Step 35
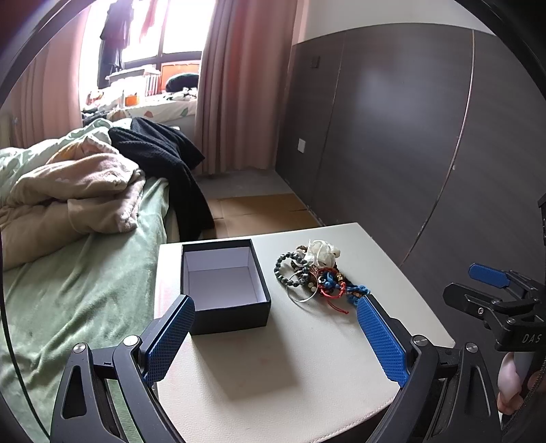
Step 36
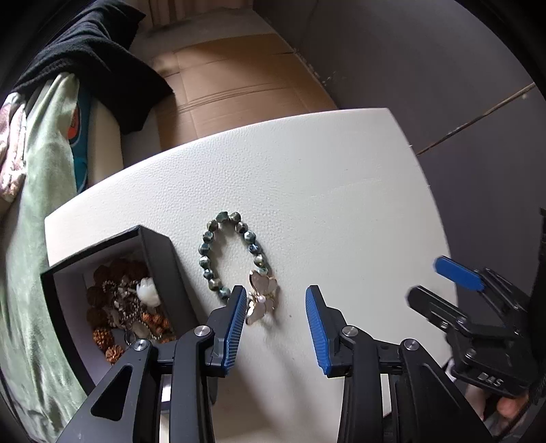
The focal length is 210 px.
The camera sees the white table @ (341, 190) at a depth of 19 centimeters.
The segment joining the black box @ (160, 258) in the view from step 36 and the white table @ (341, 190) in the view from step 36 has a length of 16 centimeters.
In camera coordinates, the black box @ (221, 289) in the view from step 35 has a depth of 30 centimeters.
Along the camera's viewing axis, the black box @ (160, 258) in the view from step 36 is 12 centimeters out.
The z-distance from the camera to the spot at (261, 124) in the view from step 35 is 148 centimeters.
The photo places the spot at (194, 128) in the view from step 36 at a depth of 62 centimeters.
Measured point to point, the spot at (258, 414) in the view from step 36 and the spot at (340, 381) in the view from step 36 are 9 centimeters apart.
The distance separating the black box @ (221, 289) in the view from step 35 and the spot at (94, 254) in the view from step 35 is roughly 28 centimeters.
